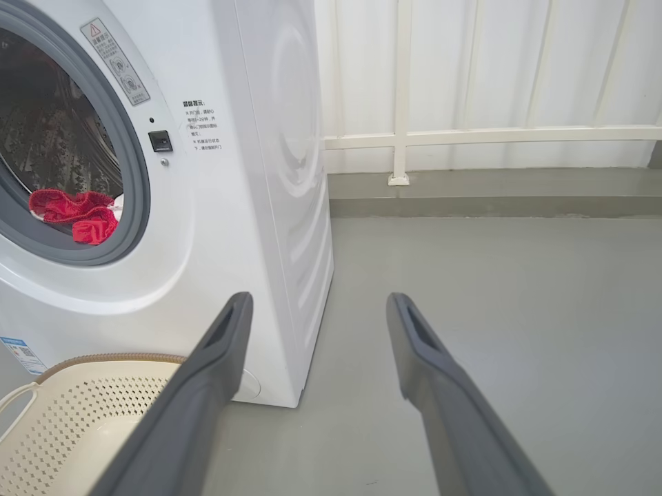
Prompt: Can you tell how far point column 116, row 411 is from the camera, in mm?
Response: 529

Prompt: please estimate depth for the white washing machine @ column 254, row 207
Measure in mm.
Response: 336

Prompt: Need to know the nearer one: point column 327, row 300 or the cream basket @ column 75, row 419.
Response: cream basket @ column 75, row 419

Prompt: How far away from the viewer does point column 503, row 265 sit, in mm?
Response: 823

